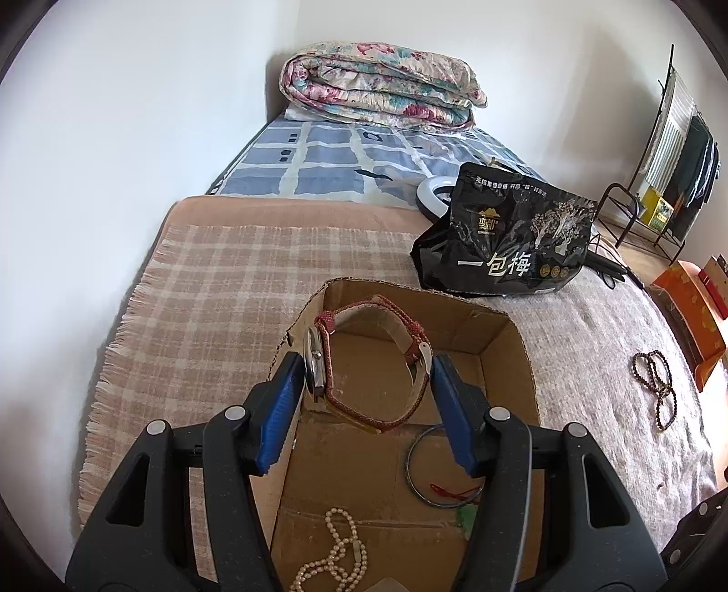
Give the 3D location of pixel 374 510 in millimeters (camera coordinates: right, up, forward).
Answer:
(7, -152, 147)

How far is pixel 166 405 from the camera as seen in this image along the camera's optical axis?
17.1 cm

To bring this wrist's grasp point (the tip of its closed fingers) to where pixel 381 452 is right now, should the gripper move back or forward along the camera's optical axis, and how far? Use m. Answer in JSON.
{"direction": "forward", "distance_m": 0.048}

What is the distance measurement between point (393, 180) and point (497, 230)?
0.31 metres

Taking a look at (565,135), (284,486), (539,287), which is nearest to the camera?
(284,486)

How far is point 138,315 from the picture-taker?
21.8cm

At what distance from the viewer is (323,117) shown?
818 mm

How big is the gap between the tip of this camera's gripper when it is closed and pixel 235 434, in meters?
0.07

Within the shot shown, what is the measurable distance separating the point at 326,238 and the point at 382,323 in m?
0.23

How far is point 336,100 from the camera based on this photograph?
0.77 metres

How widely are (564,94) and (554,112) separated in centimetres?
16.3

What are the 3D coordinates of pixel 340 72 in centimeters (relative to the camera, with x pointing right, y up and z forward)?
(-7.8, 68.9, 70.8)

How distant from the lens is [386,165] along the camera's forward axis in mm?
571

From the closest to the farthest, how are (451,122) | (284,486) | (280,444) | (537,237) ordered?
(280,444)
(284,486)
(537,237)
(451,122)

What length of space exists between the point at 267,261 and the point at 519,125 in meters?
1.69

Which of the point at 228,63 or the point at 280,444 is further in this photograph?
the point at 228,63

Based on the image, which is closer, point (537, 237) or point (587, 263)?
point (537, 237)

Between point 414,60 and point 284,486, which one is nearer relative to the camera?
point 284,486

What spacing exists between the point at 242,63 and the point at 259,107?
0.23m

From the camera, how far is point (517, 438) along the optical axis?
2.41 inches

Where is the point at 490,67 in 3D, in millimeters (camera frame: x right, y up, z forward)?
(667, 1163, 1034)

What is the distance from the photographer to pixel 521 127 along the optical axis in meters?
1.28

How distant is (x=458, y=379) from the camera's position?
9.4 cm

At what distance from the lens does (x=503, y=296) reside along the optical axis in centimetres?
32.0

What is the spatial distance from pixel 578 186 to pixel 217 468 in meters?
2.35

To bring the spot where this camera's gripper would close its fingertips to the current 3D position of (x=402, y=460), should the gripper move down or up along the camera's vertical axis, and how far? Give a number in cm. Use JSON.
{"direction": "down", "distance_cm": 9.1}

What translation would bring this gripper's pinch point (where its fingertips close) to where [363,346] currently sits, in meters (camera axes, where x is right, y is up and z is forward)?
(-0.001, -0.017, 0.108)
